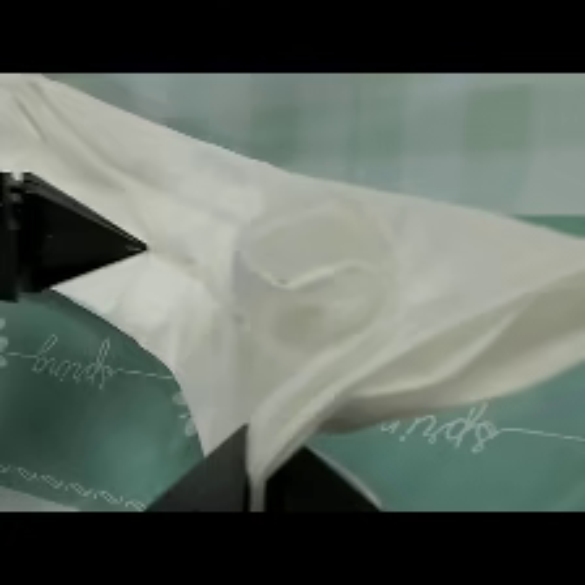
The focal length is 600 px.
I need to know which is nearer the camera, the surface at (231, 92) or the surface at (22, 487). the surface at (231, 92)
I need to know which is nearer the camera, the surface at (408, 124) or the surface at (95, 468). the surface at (408, 124)
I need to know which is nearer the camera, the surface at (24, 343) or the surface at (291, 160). the surface at (291, 160)
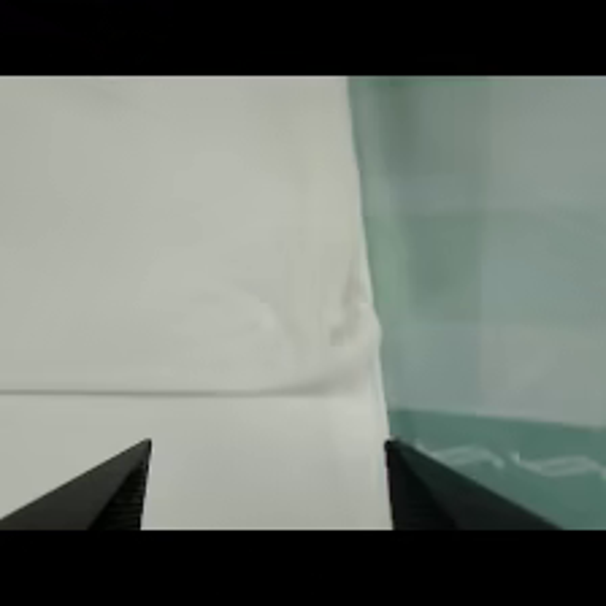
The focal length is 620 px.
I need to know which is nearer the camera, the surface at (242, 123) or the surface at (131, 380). the surface at (242, 123)
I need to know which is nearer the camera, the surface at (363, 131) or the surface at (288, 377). the surface at (363, 131)
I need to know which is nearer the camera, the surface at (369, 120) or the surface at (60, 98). the surface at (369, 120)
